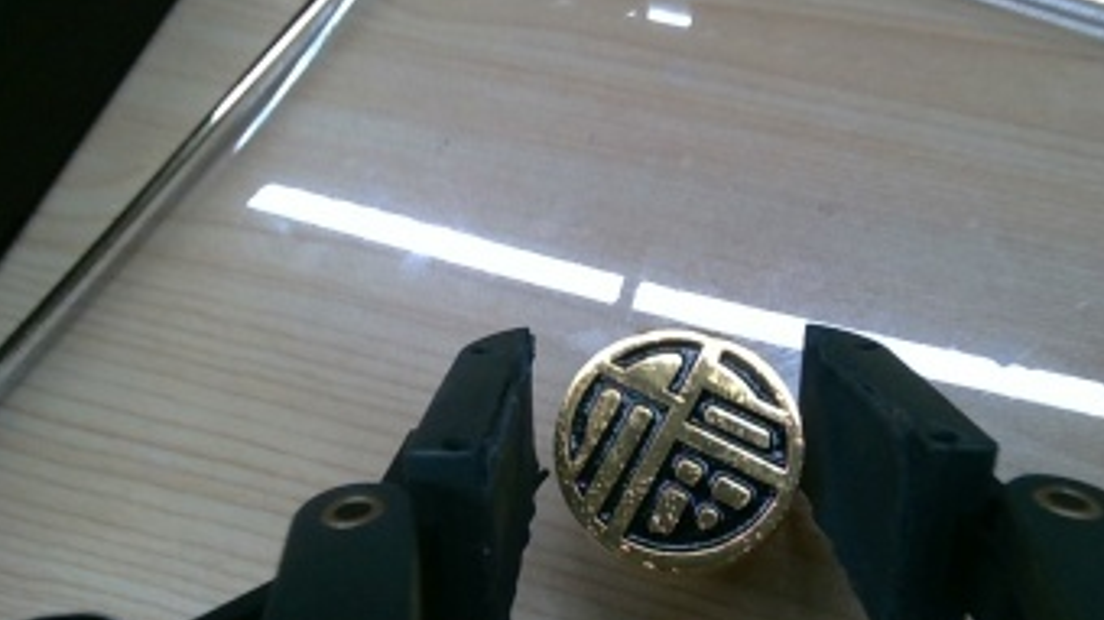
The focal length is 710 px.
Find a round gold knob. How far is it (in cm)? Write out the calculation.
Pixel: (680, 426)
Edges: (556, 451), (800, 451)
Size in the image = 800 - 556 = 244 px
True size: about 2.9 cm
Depth = focal length * true size / size in the image = 710 * 2.9 / 244 = 8.4 cm
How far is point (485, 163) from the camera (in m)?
0.147
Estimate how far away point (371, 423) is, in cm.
12.9
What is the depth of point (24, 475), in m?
0.132
